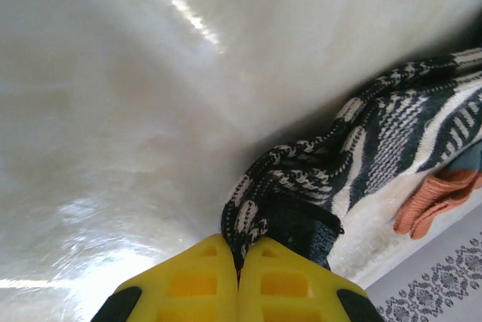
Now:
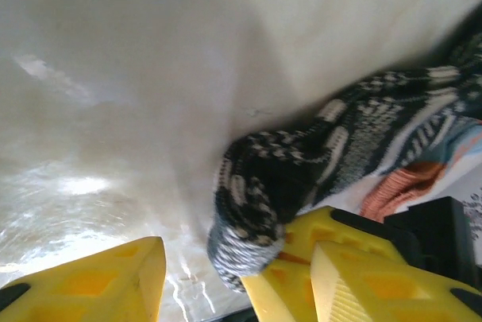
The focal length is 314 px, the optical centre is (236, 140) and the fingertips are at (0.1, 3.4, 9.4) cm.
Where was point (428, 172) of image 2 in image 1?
[463, 181]
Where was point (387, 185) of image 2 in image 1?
[421, 195]
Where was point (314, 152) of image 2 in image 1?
[335, 161]
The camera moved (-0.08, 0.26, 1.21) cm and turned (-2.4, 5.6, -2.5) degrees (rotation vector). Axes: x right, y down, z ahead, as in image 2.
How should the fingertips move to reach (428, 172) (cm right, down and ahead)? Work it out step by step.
In image 1: (463, 181)
Lens distortion: small
With the camera's turn undone = (463, 181) rotated by (2.4, -5.6, 2.5) degrees = (417, 174)
Parallax in x = 417 - 428 = -11 px
Pixels from centre = 417 - 236 = 181 px
Depth = (focal length * move right - pixels from centre * move ahead) / parallax = (314 * (-0.08) - 181 * 1.21) / (-11) = (-25.12 - 219.01) / (-11) = -244.13 / (-11) = 22.2 cm
Right of the camera ~ 13.8 cm
Down from the camera ~ 2.3 cm
Offset = (right, down, depth) - fingertips = (13.8, 2.3, 22.2) - (0.1, 3.4, 9.4) = (13.7, -1.1, 12.8) cm
Between the fingers? no
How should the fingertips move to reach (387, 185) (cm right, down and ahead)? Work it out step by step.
In image 1: (421, 195)
Lens distortion: small
With the camera's turn undone = (421, 195) rotated by (2.4, -5.6, 2.5) degrees = (379, 186)
Parallax in x = 379 - 387 = -8 px, too small to triangulate
Depth ~ 24.0 cm
Right of the camera ~ 11.7 cm
Down from the camera ~ 3.5 cm
Offset = (right, down, depth) - fingertips = (11.7, 3.5, 24.0) - (0.1, 3.4, 9.4) = (11.6, 0.1, 14.6) cm
Between the fingers? no
